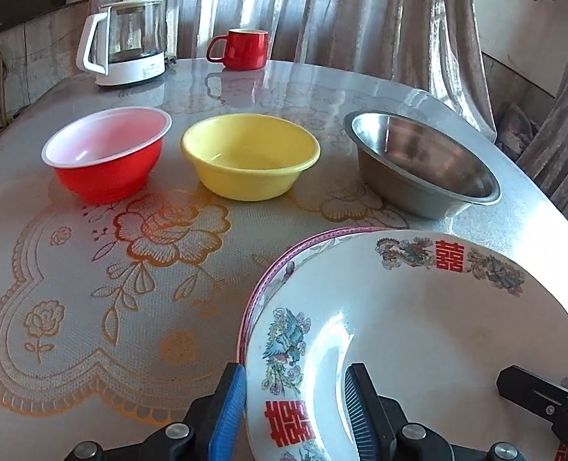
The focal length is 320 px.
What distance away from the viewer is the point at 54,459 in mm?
93

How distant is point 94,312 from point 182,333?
0.193ft

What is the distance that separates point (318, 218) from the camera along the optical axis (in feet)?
0.832

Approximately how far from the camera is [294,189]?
28.0 centimetres

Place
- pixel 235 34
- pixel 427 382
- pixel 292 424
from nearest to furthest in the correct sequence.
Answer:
pixel 292 424
pixel 427 382
pixel 235 34

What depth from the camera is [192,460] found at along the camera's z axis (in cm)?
5.9

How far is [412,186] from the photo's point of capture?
0.798 ft

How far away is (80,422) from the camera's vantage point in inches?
4.39

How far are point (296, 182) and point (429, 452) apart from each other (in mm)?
253

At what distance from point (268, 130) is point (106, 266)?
189 millimetres

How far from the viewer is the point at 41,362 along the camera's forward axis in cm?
12.9

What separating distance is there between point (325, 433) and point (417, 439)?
6.6cm

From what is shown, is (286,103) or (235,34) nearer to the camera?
(286,103)

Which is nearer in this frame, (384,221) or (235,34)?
(384,221)

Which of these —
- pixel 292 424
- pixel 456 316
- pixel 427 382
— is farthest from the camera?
pixel 456 316

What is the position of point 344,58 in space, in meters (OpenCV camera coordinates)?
(0.317, -0.977, 1.546)

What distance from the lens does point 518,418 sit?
11.8 centimetres

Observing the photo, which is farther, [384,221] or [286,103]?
[286,103]

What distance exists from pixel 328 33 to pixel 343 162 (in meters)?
1.576

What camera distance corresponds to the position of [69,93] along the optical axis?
1.500 feet

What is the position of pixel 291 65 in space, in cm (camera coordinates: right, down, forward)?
(1.3, -39.4, 66.9)

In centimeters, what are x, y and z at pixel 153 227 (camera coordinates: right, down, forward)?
(-9.6, -0.5, 21.9)

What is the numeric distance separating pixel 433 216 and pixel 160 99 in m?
0.399
